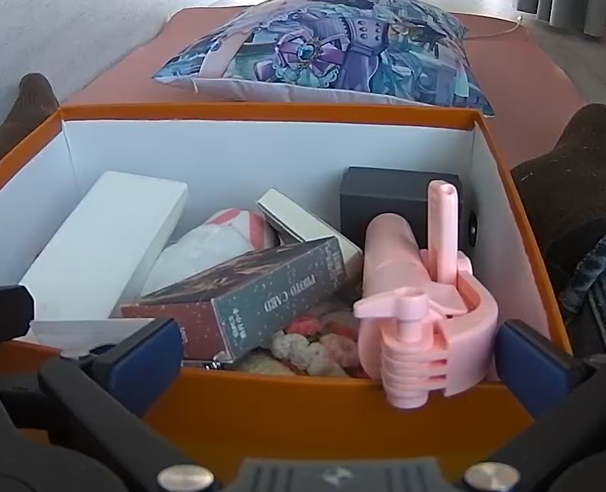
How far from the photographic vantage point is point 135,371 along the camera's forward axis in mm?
103

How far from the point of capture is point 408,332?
136mm

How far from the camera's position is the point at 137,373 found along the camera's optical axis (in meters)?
0.10

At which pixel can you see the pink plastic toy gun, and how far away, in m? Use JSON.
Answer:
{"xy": [406, 293], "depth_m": 0.138}

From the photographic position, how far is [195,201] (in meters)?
0.37

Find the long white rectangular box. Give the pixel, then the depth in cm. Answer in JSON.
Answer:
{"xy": [106, 244], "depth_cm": 26.7}

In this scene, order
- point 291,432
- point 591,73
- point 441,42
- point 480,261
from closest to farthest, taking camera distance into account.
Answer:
point 291,432, point 480,261, point 441,42, point 591,73

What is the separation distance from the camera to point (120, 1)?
0.81m

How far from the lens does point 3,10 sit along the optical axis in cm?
52.8

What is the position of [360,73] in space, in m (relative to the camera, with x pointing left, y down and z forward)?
(-0.056, -0.170, 0.497)

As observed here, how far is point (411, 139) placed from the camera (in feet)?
1.06

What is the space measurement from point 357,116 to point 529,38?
73.8 cm

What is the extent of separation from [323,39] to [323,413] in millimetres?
439

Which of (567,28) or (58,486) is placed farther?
(567,28)

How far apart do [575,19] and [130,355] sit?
114.9 centimetres

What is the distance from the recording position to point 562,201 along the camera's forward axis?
0.34 meters

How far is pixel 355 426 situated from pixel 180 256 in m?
0.15

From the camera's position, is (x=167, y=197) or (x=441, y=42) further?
(x=441, y=42)

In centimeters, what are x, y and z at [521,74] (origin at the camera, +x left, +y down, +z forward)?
(-32.3, -25.2, 70.1)

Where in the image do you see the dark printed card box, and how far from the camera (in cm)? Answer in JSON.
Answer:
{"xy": [245, 300], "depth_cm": 18.9}
